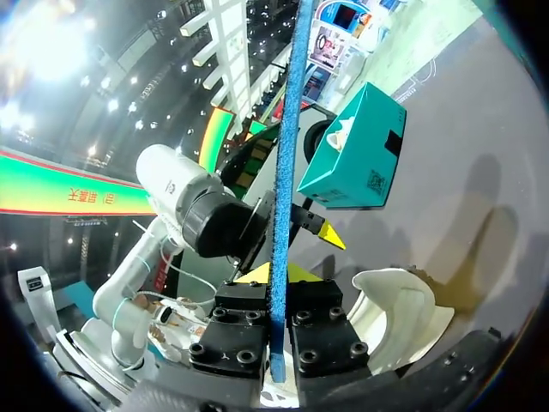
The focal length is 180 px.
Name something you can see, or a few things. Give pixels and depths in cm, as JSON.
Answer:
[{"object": "insole", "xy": [286, 171], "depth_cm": 7.0}, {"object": "shoe", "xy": [395, 310], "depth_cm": 10.6}, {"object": "teal box", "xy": [356, 155], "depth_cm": 33.9}]

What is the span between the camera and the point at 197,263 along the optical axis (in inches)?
95.42

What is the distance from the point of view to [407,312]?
0.331 feet

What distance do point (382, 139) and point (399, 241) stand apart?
0.231 m

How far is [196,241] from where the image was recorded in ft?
0.501

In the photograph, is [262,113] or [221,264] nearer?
[221,264]

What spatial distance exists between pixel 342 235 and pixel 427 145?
1.035 feet

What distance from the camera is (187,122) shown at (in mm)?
6096

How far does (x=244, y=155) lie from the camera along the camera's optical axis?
2.771 m

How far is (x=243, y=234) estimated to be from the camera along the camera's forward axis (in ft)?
0.692

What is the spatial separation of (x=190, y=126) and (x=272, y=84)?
13.490 ft

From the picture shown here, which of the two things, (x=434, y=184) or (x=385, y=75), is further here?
(x=385, y=75)

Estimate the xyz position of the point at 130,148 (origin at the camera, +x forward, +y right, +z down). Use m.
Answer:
(4.288, -4.787, -1.612)

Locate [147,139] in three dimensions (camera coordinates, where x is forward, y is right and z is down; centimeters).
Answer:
(475.6, -445.6, -197.7)

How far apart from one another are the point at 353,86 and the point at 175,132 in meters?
6.491

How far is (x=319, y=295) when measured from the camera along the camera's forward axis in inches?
2.91

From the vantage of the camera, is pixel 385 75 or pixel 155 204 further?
pixel 385 75

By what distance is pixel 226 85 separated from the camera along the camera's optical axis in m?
6.445
